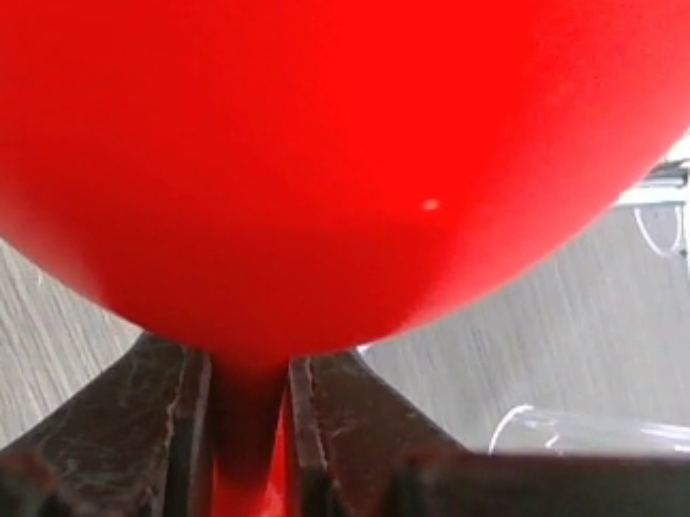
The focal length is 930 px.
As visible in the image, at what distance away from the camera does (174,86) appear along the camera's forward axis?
0.070 meters

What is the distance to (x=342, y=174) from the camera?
0.076m

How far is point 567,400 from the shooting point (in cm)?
62.2

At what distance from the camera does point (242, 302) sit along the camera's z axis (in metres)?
0.090

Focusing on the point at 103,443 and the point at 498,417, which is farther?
the point at 498,417

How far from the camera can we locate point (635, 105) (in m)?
0.079

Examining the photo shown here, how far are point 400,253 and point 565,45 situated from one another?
0.94 inches

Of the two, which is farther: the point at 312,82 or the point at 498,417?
the point at 498,417

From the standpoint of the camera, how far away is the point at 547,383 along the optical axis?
603mm

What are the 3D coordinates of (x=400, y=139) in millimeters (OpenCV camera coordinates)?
(4, -10, 74)

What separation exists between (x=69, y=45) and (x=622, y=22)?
4.3 centimetres

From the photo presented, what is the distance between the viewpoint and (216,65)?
0.069m

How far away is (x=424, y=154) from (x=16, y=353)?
0.908ft

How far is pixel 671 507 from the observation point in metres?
0.035

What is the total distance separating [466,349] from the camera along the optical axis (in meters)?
0.534

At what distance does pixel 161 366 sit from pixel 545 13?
0.057 metres

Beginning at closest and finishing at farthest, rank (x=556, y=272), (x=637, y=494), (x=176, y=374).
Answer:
1. (x=637, y=494)
2. (x=176, y=374)
3. (x=556, y=272)

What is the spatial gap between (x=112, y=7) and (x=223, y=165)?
0.016 meters

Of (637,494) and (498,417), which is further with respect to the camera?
(498,417)

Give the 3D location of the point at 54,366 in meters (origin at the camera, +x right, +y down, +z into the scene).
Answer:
(-0.106, 0.039, 0.332)

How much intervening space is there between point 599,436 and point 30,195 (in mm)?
616

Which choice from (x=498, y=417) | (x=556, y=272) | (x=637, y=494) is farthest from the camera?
(x=556, y=272)

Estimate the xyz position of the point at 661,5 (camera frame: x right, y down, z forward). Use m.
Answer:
(0.024, -0.019, 0.071)
